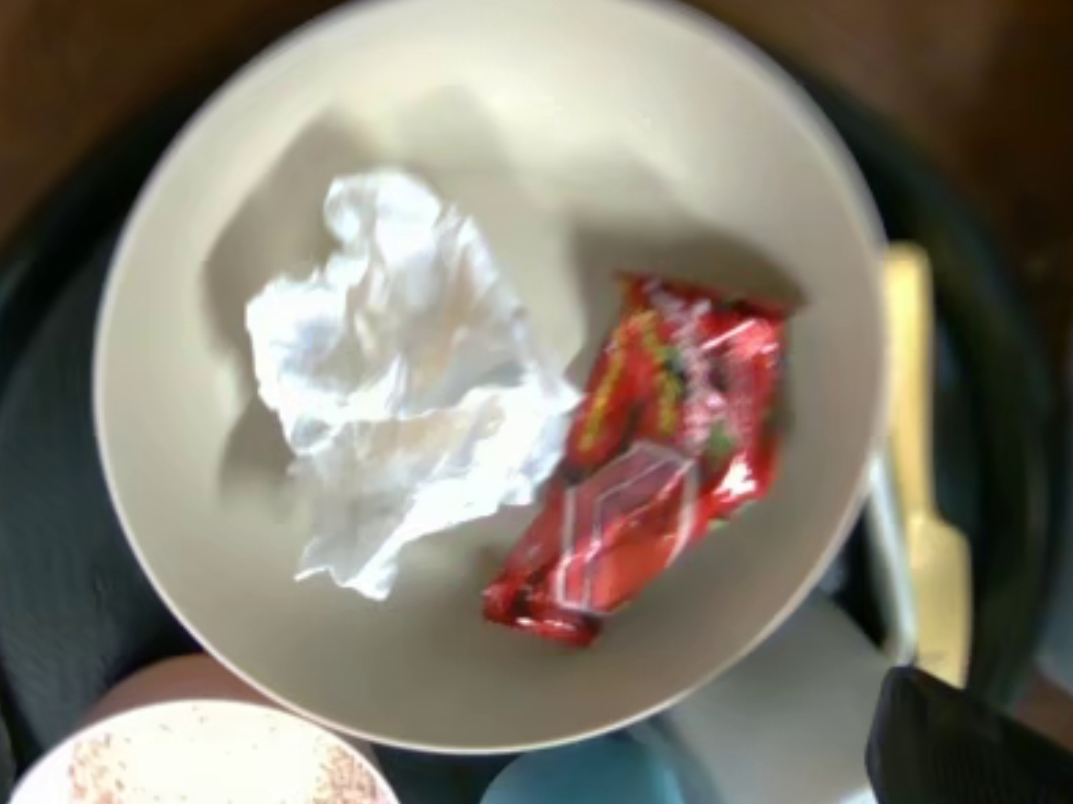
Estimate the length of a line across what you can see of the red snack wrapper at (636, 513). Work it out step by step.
Physical size ≈ 11.1 cm
Edges: (580, 643), (731, 299)
Apparent size = √((731 − 580)² + (643 − 299)²) = 376 px
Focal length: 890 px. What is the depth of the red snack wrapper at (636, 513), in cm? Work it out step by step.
Distance from the camera = focal length × physical size / apparent size = 890 × 11.1 / 376 = 26.3 cm
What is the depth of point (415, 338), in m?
0.245
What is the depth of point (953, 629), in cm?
31.2
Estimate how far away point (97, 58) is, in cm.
24.3
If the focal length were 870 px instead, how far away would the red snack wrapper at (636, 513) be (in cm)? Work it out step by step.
Distance from the camera = focal length × physical size / apparent size = 870 × 11.1 / 376 = 25.7 cm
